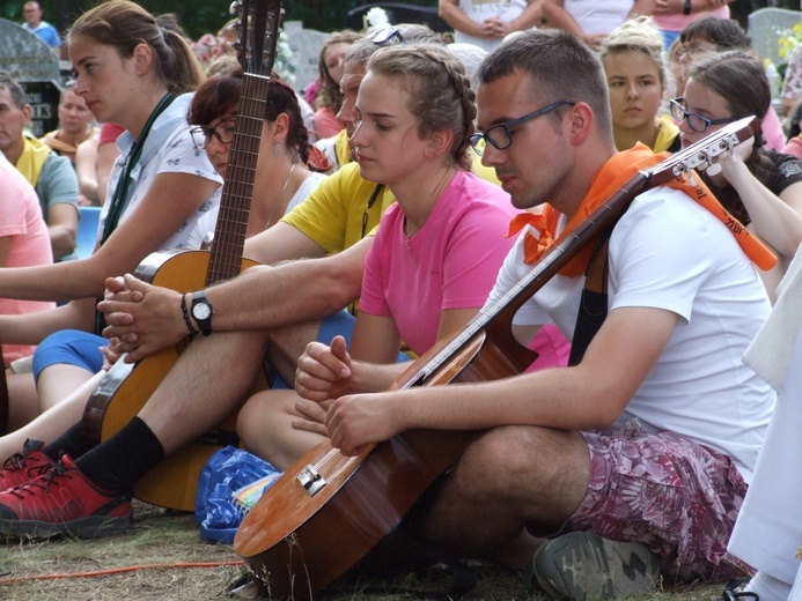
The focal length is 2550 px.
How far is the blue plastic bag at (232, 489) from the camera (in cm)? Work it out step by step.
Edge pixels: (259, 457), (201, 540)
True size ≈ 31.8 cm
Size in the image = √((259 − 201)² + (540 − 457)²) = 101 px
Depth = focal length × true size / size in the image = 2550 × 31.8 / 101 = 802.9 cm
